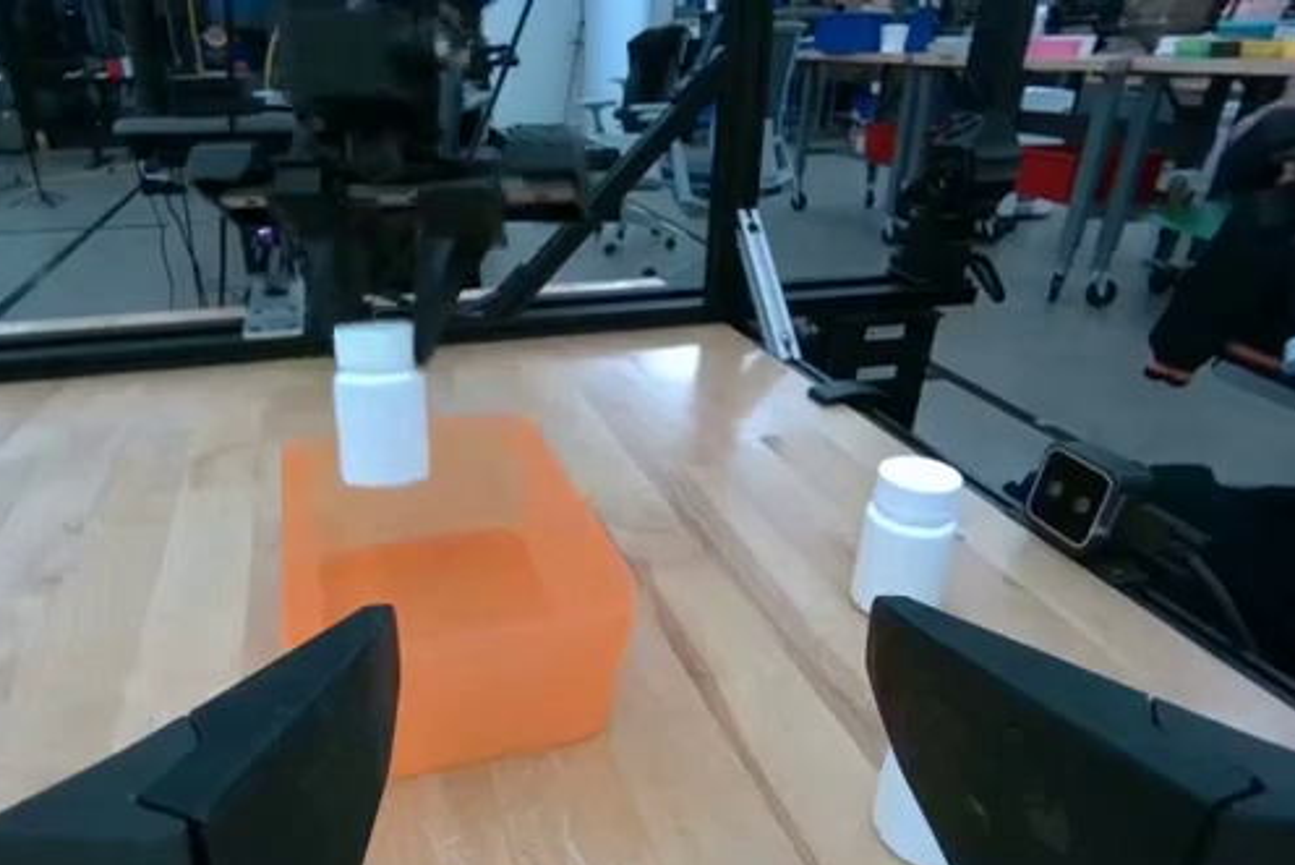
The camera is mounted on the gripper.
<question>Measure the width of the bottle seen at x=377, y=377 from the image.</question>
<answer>0.040 m.</answer>
